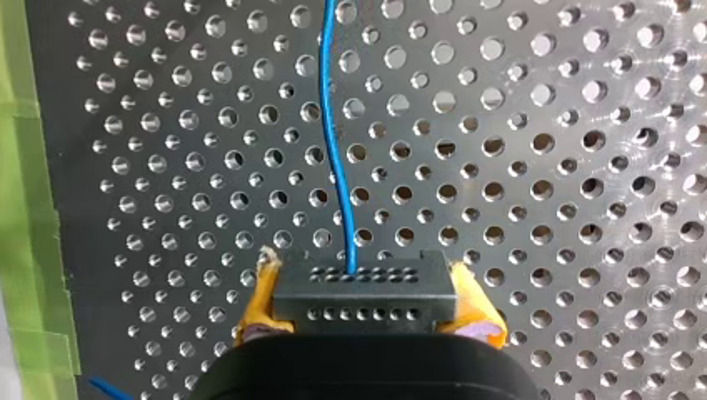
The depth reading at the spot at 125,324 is 0.274 metres.
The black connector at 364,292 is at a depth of 0.109 metres.
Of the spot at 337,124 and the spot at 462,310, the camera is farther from the spot at 337,124.
